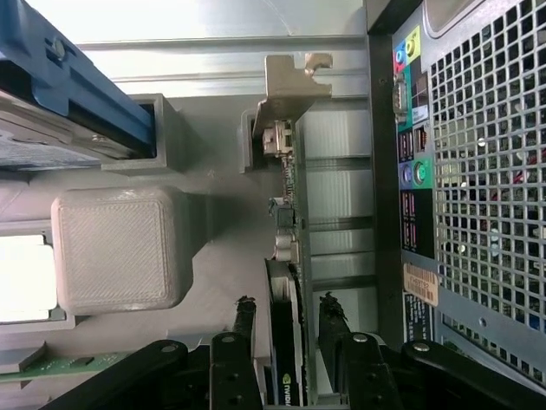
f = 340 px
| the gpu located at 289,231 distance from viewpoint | 0.145 m |
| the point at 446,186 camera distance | 0.162 m |
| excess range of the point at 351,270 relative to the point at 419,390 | 0.135 m |
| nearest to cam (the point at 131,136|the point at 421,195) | the point at 131,136 |
